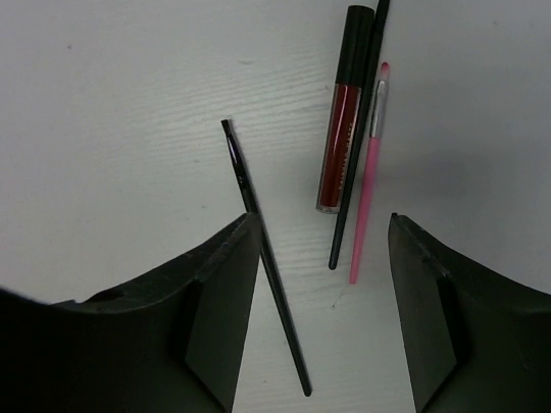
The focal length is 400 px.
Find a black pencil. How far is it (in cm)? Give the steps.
Location: (237, 157)
Edge pixels: (224, 119), (310, 394)
Size in the image = sqrt((310 - 224)^2 + (394 - 119)^2) = 288 px
Physical size ≈ 16.3 cm
Depth = focal length * physical size / size in the image = 400 * 16.3 / 288 = 22.6 cm
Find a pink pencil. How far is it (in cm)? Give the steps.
Location: (382, 87)
Edge pixels: (354, 284), (385, 62)
Size in the image = sqrt((385 - 354)^2 + (284 - 62)^2) = 224 px
Physical size ≈ 11.9 cm
Depth = focal length * physical size / size in the image = 400 * 11.9 / 224 = 21.2 cm
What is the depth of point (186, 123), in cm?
21.5
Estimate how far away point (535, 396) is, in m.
0.049
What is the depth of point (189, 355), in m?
0.074
